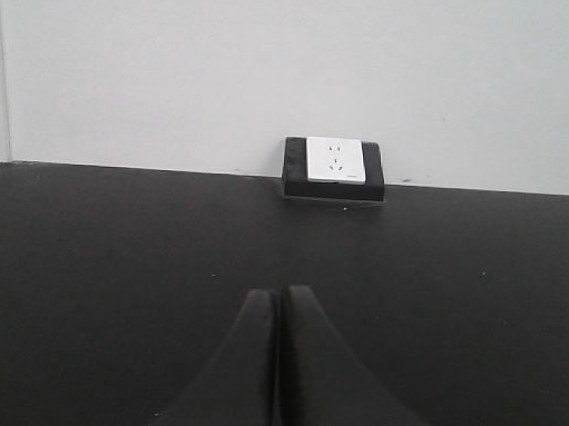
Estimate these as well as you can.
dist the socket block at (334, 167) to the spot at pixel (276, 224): 16 centimetres
